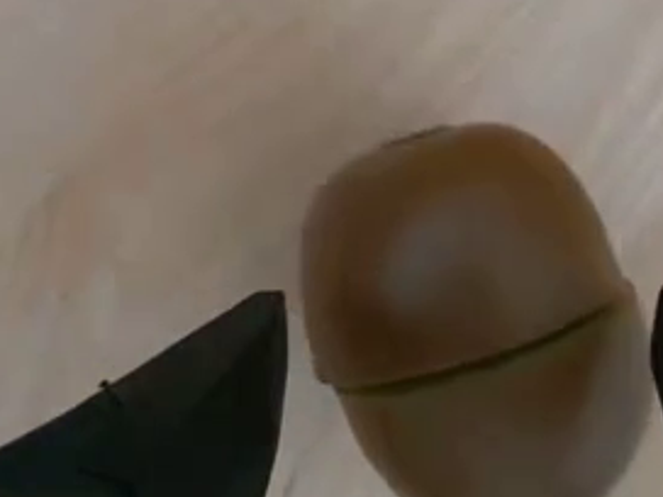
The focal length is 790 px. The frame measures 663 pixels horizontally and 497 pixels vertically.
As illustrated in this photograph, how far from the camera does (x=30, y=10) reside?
135mm

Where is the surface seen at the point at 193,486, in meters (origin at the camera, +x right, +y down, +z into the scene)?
(-0.012, 0.021, 0.073)

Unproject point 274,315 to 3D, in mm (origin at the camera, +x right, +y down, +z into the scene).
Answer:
(-7, 8, 97)

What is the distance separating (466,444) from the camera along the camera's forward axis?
11.3 centimetres

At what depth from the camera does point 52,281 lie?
14.7cm

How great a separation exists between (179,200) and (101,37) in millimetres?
31

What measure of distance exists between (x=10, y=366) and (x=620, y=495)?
0.410ft

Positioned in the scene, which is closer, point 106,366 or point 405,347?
point 405,347

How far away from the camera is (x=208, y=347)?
87 mm

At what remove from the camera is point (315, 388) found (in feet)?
0.514

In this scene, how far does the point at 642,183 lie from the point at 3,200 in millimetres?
119

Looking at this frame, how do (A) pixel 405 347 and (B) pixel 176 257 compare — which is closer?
(A) pixel 405 347

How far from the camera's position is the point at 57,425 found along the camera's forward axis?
0.071m

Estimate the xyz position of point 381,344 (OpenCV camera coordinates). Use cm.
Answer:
(0.7, 1.3, 11.2)

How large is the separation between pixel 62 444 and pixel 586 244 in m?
0.080

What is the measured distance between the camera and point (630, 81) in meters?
0.147

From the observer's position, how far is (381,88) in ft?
0.469

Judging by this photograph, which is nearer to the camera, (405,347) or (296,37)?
(405,347)

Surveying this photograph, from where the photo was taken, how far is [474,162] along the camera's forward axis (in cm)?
11.5

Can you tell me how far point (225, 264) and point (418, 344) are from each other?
1.99 inches

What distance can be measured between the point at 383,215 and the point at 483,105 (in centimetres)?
4.5
